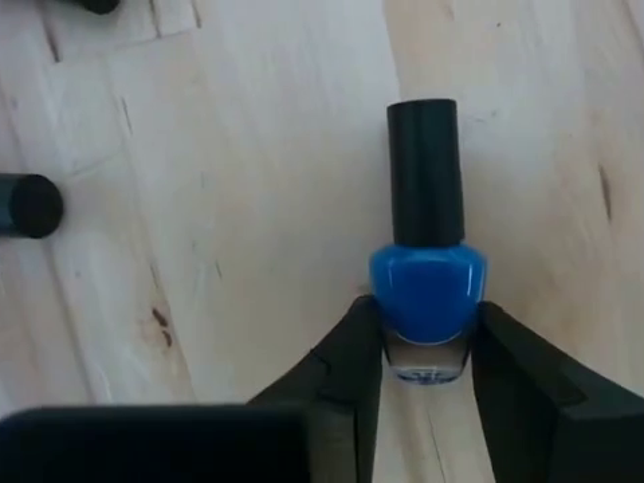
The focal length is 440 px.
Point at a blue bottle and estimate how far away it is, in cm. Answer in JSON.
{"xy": [428, 270], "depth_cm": 8.3}
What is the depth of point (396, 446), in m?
0.103
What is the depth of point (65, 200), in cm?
9.8
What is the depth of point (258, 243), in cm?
9.8
